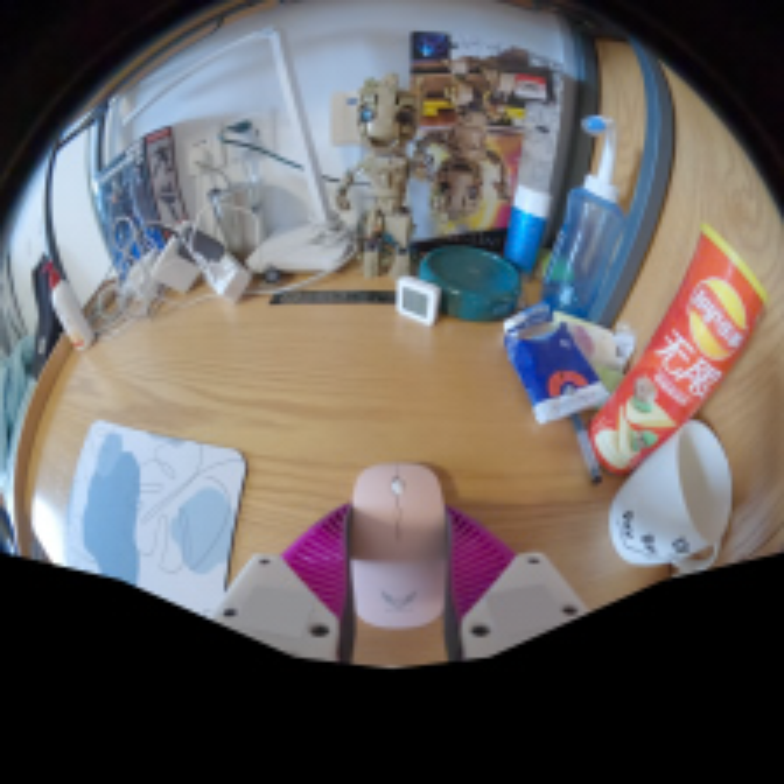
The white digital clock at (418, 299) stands 4.3 centimeters high.
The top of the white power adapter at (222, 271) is 9.9 centimeters above the table.
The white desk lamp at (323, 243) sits 39.0 centimeters from the camera.
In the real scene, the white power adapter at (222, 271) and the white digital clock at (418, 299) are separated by 25.2 centimeters, point to point.
